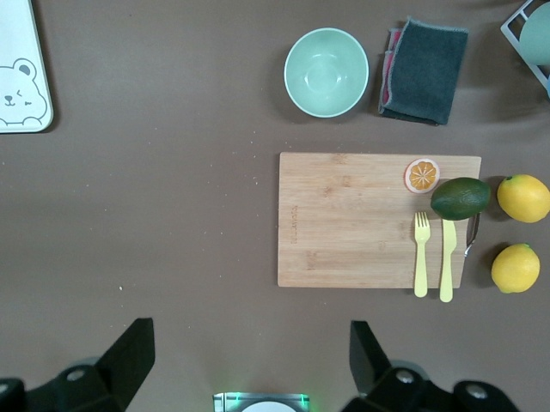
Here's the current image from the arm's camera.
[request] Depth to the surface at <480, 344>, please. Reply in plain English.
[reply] Somewhere near 63.6 cm.
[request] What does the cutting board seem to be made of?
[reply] Light-coloured wood
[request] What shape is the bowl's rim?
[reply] The bowl's rim is round.
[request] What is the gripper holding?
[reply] Nothing
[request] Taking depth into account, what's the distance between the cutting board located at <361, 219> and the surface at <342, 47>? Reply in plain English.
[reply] ~26.9 cm
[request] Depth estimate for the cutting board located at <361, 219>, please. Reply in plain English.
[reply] It's roughly 56.1 cm from the lens.
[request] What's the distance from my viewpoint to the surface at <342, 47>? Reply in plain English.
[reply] Maybe 47.6 cm.
